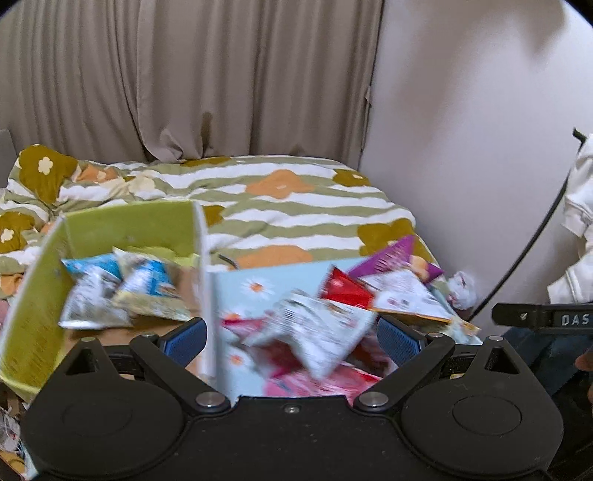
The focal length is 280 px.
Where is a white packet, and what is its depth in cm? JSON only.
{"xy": [315, 329], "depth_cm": 27.9}
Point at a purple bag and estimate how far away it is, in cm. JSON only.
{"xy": [393, 259], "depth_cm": 44.5}
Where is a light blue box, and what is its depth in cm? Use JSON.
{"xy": [237, 296], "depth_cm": 44.0}
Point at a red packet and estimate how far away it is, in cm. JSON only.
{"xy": [345, 289], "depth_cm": 39.2}
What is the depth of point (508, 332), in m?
0.53
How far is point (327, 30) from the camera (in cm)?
107.0
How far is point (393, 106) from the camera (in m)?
1.21
